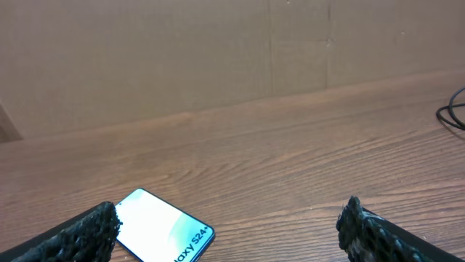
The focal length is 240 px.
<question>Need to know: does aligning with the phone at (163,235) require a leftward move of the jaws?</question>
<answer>Yep</answer>
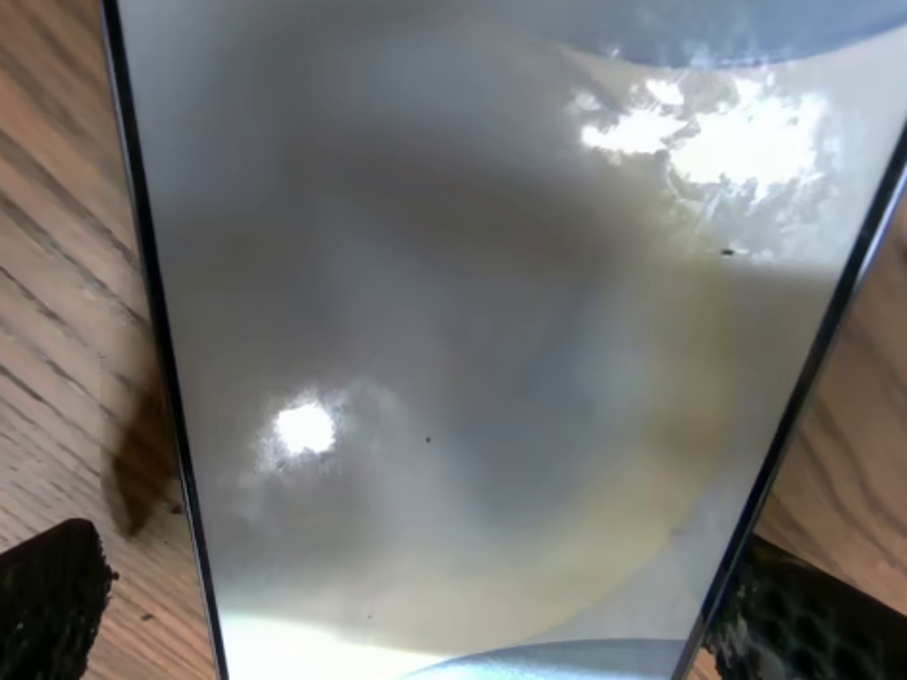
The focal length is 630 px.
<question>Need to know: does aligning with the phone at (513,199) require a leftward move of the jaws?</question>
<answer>Nope</answer>
